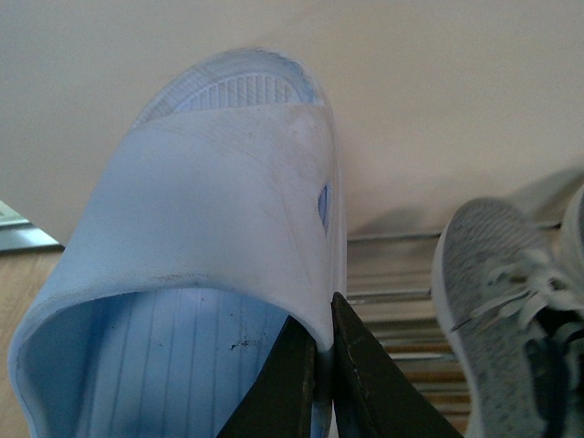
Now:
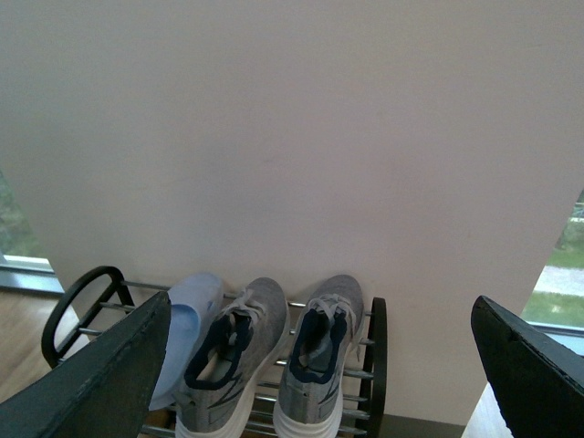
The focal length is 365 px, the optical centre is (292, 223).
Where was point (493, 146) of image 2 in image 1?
out of view
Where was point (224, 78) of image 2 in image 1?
out of view
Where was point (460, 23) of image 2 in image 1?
out of view
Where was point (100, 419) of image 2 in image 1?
on the gripper
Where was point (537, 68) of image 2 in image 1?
out of view
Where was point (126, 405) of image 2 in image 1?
on the gripper
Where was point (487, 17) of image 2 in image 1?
out of view
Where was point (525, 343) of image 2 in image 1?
on the gripper
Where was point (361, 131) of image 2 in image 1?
out of view
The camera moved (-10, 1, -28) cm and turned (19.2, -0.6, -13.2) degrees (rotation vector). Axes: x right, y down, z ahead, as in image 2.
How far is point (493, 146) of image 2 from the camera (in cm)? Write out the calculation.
Same point in image 1: out of view, so can't triangulate
Depth ~ 46.4 cm
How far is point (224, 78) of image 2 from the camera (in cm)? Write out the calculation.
Same point in image 1: out of view, so can't triangulate
Depth ~ 48.1 cm
